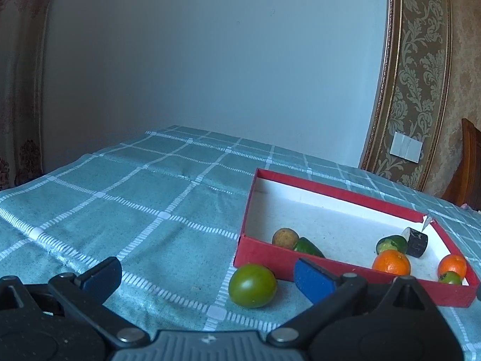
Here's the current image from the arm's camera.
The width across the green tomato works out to 35 mm.
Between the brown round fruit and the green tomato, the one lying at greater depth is the brown round fruit.
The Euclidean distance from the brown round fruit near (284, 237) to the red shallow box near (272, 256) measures 37 mm.
